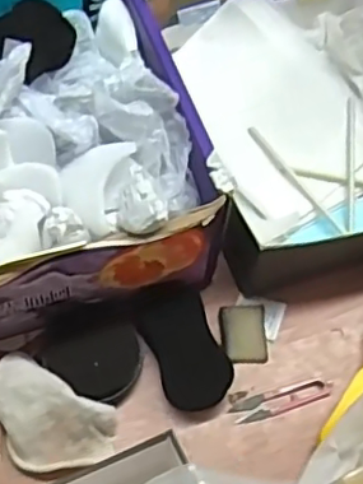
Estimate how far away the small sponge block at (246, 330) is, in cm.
72.8
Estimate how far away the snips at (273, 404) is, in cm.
70.8
